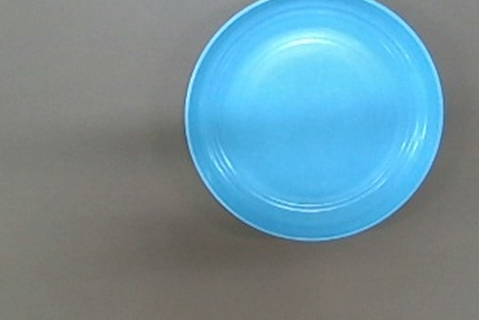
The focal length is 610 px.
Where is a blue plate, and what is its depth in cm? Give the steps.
Location: (315, 92)
Edges: (186, 113), (442, 113)
Apparent size = 442 − 186 = 256 px
Actual size ≈ 19.6 cm
Depth = focal length × actual size ÷ apparent size = 610 × 19.6 ÷ 256 = 46.7 cm
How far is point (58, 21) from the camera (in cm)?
46.6
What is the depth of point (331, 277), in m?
0.513
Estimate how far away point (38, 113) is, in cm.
48.0
